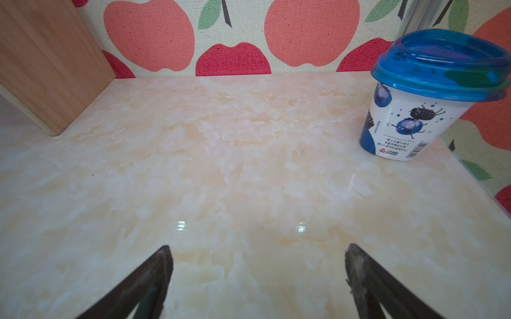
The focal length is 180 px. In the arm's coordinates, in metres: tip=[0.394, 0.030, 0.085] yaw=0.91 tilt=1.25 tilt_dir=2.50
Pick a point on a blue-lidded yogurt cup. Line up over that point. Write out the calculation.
Blue-lidded yogurt cup: pixel (415, 110)
Going straight down, the gripper lands at: (260, 287)
Error right in the image ≈ 0.152 m
Error up in the image ≈ 0.121 m
Image right, in the arm's axes = (cos(yaw), sin(yaw)) = (cos(0.91), sin(0.91)) = (0.614, 0.790)
Image up, in the arm's axes = (-sin(yaw), cos(yaw)) = (-0.790, 0.614)
Move = error right × image right + error up × image up = 0.152 × (0.614, 0.790) + 0.121 × (-0.790, 0.614) = (-0.002, 0.194) m
Target = tip + move = (0.394, 0.030) + (-0.002, 0.194) = (0.392, 0.224) m
Distance to move = √((-0.002)² + 0.194²) = 0.194 m
Lined up to begin with (within 0.02 m)? 0.194 ≥ 0.02, so no
